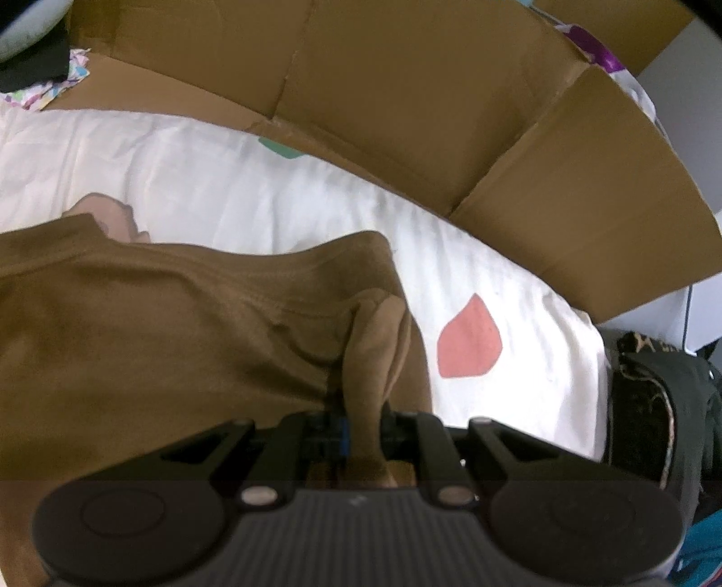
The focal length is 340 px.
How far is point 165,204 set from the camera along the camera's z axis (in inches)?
7.64

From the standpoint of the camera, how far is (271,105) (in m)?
0.286

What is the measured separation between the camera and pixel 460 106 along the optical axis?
0.741 ft

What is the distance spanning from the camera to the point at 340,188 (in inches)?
10.20

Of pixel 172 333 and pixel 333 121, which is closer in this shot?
pixel 172 333

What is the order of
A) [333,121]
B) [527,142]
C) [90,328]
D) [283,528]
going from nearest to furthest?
[283,528]
[90,328]
[527,142]
[333,121]

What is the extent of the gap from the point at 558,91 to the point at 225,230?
266 millimetres

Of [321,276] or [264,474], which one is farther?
[321,276]

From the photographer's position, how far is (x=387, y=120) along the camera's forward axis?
0.262 meters

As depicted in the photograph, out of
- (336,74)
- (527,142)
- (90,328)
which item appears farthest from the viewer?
(336,74)

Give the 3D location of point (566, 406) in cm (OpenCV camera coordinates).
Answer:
(19.0, 8.5, 24.8)

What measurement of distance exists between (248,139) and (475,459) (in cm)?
27.8

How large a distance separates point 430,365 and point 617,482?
178 millimetres

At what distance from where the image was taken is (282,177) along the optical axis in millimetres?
240

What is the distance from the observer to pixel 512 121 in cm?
21.5

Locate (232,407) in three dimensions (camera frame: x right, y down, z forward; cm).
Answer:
(-5.8, 4.4, 14.3)

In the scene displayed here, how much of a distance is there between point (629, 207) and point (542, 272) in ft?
0.405

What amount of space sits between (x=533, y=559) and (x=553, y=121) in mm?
265

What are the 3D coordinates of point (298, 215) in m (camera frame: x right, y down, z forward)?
(-0.043, -0.071, 0.231)

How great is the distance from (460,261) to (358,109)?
0.168 m

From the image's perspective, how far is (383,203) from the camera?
0.884 feet

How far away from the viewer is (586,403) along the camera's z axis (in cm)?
24.4

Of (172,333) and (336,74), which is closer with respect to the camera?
(172,333)
